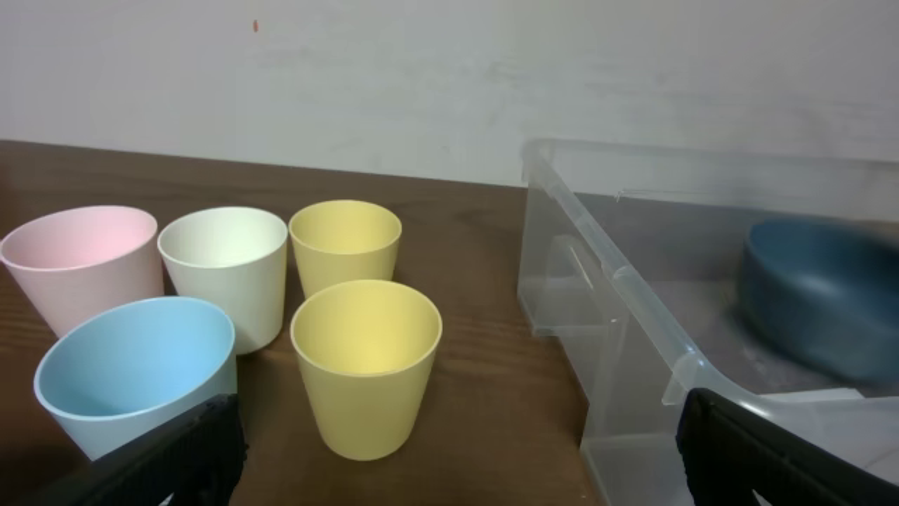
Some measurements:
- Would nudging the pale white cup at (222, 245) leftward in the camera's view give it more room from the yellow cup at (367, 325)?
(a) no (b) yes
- (b) yes
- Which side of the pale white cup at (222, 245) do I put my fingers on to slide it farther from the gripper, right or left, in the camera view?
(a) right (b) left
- (a) right
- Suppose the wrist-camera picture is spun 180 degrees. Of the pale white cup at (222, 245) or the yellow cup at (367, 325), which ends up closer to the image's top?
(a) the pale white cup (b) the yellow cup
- (b) the yellow cup
